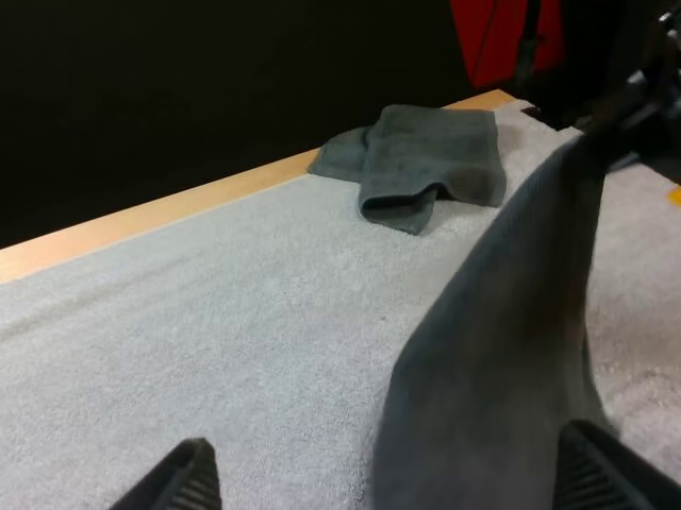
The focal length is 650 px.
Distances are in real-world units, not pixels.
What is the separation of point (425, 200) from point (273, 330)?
23.3cm

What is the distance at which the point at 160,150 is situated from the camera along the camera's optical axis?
0.909m

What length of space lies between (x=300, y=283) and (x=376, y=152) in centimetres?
21.4

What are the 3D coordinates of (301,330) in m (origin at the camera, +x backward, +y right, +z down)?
(-0.548, -0.044, 0.056)

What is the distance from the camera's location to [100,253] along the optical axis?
2.038 ft

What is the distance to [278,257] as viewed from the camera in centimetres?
62.1

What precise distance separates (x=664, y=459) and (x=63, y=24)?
772 mm

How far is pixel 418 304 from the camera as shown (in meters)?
0.574

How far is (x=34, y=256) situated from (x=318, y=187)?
290 mm

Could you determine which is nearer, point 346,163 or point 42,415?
point 42,415

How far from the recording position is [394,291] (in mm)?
588

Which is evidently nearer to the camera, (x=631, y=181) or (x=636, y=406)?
(x=636, y=406)

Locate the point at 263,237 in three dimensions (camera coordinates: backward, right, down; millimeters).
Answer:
(-643, -89, -28)

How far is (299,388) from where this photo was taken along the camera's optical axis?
0.501 meters

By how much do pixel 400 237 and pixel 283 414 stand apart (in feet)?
0.782

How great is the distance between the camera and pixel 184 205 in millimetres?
680

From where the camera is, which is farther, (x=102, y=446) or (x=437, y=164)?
(x=437, y=164)

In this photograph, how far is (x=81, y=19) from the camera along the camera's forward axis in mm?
778

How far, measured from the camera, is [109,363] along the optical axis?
1.700 feet

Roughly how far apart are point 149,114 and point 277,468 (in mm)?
575

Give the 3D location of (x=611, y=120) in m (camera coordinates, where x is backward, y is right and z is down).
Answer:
(-0.351, 0.139, -0.078)
